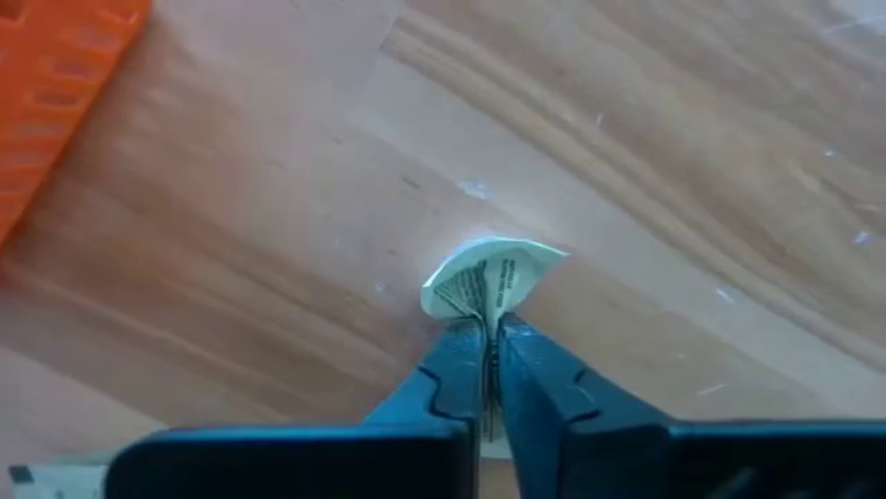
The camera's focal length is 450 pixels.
In tool terms, how much left/right and up/down until the tool tip points at the orange bin at (65, 36)?
=> Left: 8.3 centimetres, up: 6.4 centimetres
